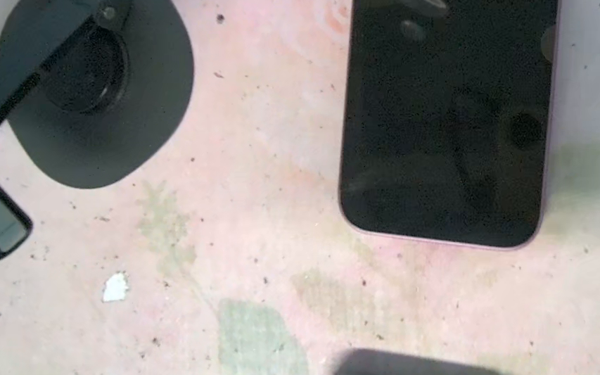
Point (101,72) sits 0.209 metres from the camera.
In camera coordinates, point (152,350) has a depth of 0.217 metres.
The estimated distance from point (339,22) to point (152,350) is 0.138 metres.
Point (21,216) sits 0.188 metres from the camera.
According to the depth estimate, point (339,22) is 0.174 metres from the camera.
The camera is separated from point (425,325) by 0.169 metres.
